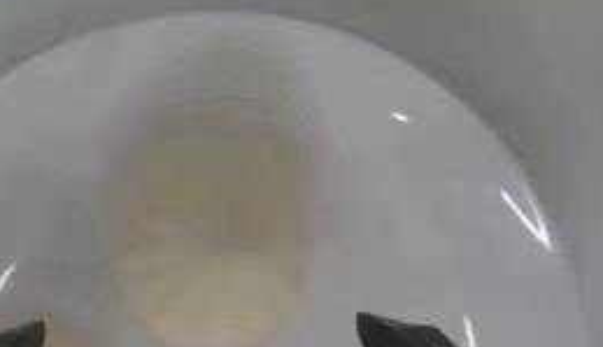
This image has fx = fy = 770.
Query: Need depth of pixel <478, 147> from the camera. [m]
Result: 0.342
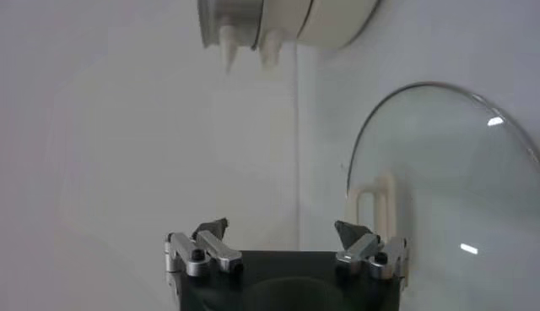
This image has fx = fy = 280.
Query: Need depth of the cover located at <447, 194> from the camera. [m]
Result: 0.249
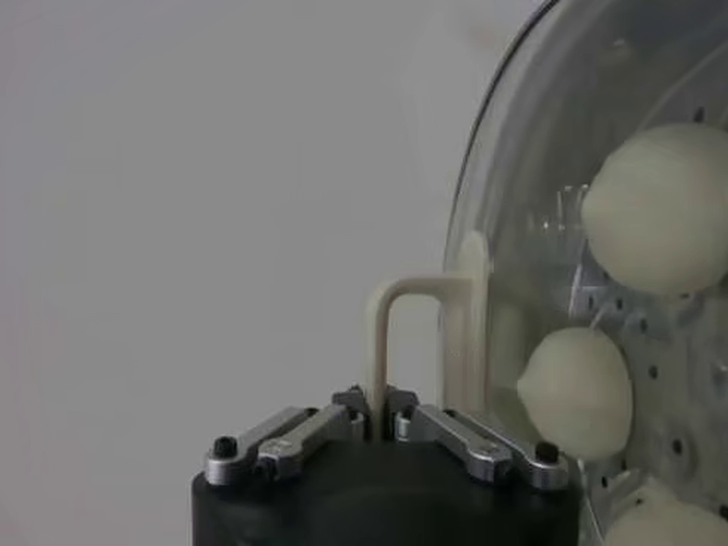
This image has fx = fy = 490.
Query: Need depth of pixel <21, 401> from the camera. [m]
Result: 0.473
